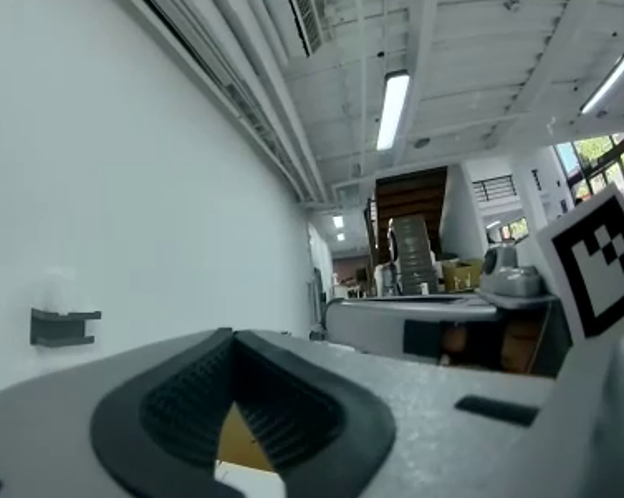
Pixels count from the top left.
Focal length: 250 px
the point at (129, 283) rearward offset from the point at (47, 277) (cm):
30
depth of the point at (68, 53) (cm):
40
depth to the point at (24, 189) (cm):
34
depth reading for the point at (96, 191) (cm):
58
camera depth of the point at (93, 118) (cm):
54
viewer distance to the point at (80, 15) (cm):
40
